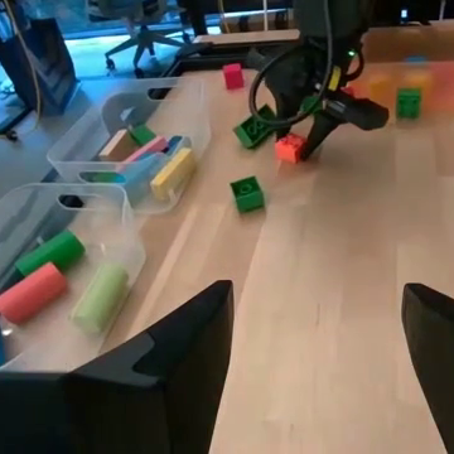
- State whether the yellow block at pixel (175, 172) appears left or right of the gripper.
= left
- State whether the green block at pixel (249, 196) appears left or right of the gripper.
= left
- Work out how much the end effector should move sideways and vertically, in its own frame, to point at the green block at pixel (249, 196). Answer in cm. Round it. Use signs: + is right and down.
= -4, 6
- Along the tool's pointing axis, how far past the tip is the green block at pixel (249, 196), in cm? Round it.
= 34
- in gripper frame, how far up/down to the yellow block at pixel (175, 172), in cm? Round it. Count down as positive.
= 5
